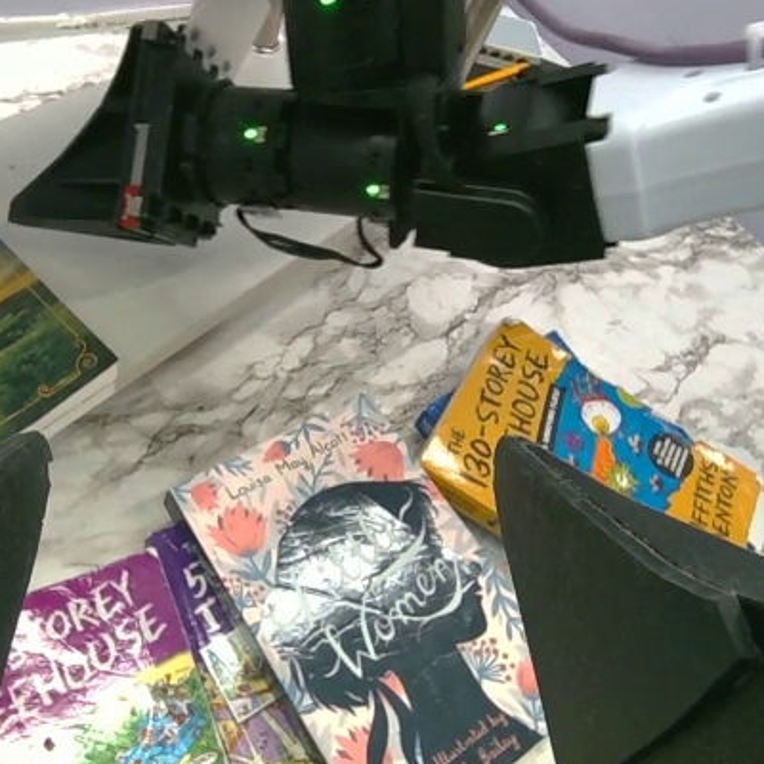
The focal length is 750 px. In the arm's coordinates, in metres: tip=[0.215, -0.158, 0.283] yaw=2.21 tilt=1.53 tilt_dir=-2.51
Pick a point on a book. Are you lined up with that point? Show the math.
Book: pixel (100, 722)
Where the gripper would land if lowered vertically: (156, 721)
Offset right in the picture ≈ -0.025 m
Offset up in the picture ≈ -0.002 m
Picture right, in the arm's axes = (cos(yaw), sin(yaw)) = (cos(2.21), sin(2.21)) = (-0.597, 0.803)
Picture up, in the arm's axes = (-sin(yaw), cos(yaw)) = (-0.803, -0.597)
Move = offset right × picture right + offset up × picture up = -0.025 × (-0.597, 0.803) + (-0.002) × (-0.803, -0.597) = (0.017, -0.019) m
Target = tip + move = (0.215, -0.158) + (0.017, -0.019) = (0.232, -0.177) m
Distance to move = √(0.017² + (-0.019)²) = 0.025 m
Lined up (within 0.02 m)? 0.025 ≥ 0.02, so no
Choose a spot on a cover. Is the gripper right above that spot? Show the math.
Cover: pixel (381, 615)
Where the gripper would land if lowered vertically: (156, 721)
Offset right in the picture ≈ 0.103 m
Offset up in the picture ≈ 0.050 m
Picture right, in the arm's axes = (cos(yaw), sin(yaw)) = (cos(2.21), sin(2.21)) = (-0.597, 0.803)
Picture up, in the arm's axes = (-sin(yaw), cos(yaw)) = (-0.803, -0.597)
Move = offset right × picture right + offset up × picture up = 0.103 × (-0.597, 0.803) + 0.050 × (-0.803, -0.597) = (-0.102, 0.053) m
Target = tip + move = (0.215, -0.158) + (-0.102, 0.053) = (0.113, -0.105) m
Distance to move = √((-0.102)² + 0.053²) = 0.115 m
Lined up (within 0.02 m)? 0.115 ≥ 0.02, so no
